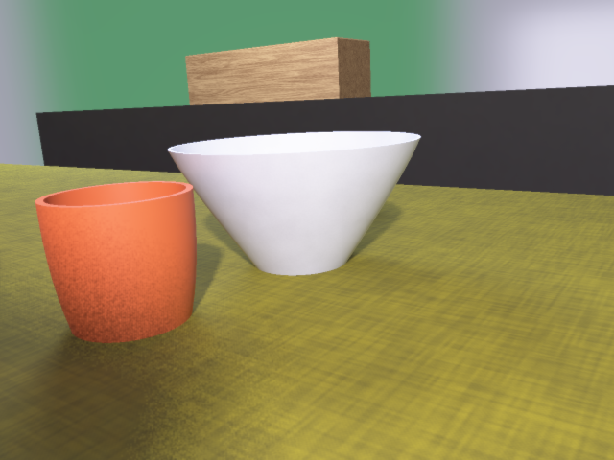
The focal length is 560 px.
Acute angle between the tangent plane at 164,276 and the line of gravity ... 6°
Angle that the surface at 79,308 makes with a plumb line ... 9°
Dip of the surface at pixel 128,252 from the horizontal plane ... 87°
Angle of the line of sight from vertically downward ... 77°
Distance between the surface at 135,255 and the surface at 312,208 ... 0.10 m
